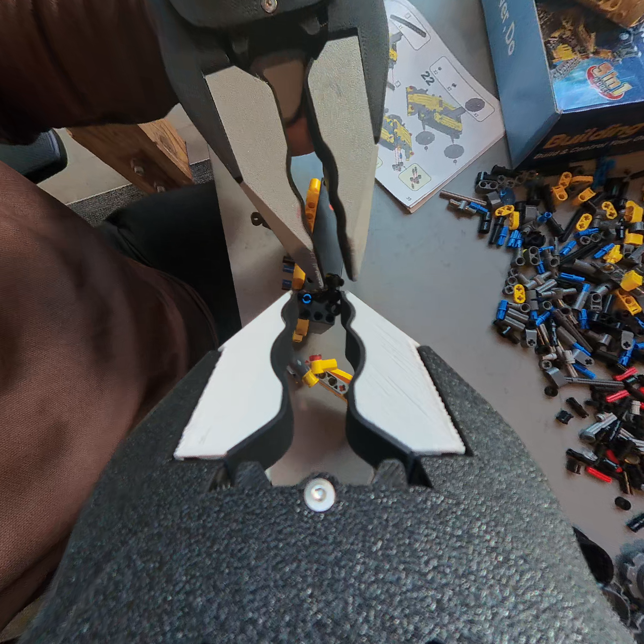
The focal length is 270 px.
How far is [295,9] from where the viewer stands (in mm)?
105

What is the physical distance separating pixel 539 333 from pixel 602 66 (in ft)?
0.766

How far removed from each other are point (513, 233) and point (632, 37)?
7.68 inches

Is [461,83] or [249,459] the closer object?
[249,459]

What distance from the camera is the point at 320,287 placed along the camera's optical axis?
148 mm

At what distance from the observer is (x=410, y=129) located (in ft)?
0.816

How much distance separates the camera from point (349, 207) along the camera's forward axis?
0.423 feet

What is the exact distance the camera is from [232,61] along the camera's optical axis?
0.388 feet

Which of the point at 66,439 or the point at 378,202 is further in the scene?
the point at 378,202

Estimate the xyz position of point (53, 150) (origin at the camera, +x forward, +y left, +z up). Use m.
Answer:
(0.333, 0.331, 0.211)

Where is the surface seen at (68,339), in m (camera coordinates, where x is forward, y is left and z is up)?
(0.206, 0.193, -0.013)

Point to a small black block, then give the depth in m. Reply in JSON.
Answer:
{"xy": [319, 312], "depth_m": 0.156}

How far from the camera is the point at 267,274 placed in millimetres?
253

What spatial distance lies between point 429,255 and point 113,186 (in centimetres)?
136.5

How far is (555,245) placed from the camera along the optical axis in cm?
22.1

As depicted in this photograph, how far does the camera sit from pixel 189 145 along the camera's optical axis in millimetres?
1067

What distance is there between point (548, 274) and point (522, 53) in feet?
0.561

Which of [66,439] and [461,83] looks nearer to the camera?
[66,439]

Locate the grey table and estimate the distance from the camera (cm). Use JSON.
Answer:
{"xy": [435, 278], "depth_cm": 23.5}
